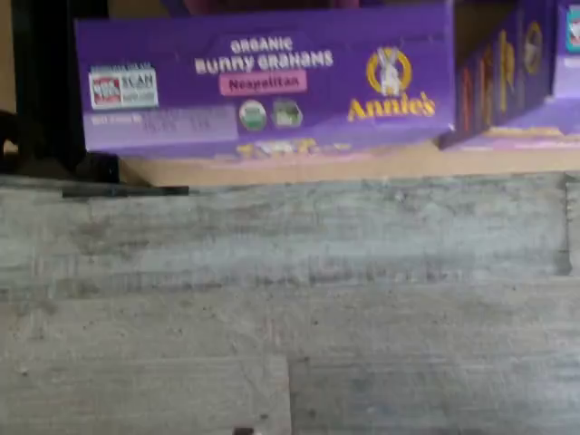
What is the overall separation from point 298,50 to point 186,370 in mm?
357

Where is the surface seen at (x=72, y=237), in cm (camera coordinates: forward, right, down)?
(48.8, -20.0, 0.9)

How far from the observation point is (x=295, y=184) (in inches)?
18.63

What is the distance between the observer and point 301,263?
47.4 cm

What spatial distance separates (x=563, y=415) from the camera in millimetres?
461

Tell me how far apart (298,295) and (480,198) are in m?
0.175

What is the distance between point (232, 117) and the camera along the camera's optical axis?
0.200 metres

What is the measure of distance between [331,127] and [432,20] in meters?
0.051

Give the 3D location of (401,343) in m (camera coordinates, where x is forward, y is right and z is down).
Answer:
(0.469, 0.089, 0.099)

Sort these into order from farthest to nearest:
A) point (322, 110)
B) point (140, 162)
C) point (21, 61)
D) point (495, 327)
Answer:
point (495, 327) → point (140, 162) → point (21, 61) → point (322, 110)

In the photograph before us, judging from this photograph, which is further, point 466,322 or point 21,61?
point 466,322

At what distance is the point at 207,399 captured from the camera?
1.584 ft

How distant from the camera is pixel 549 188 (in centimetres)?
45.9

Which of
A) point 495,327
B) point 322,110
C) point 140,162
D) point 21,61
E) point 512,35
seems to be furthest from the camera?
point 495,327

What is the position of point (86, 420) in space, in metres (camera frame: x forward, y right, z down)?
(0.491, -0.188, 0.172)

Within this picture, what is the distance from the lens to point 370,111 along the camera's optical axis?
198 millimetres

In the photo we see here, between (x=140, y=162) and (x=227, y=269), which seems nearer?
(x=140, y=162)

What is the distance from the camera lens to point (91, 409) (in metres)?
0.490

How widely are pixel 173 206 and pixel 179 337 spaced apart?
4.57 inches

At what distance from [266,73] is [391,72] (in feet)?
0.146

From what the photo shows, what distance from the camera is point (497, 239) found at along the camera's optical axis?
0.462m

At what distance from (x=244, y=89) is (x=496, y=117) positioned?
13.2 centimetres

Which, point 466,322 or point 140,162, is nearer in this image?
point 140,162
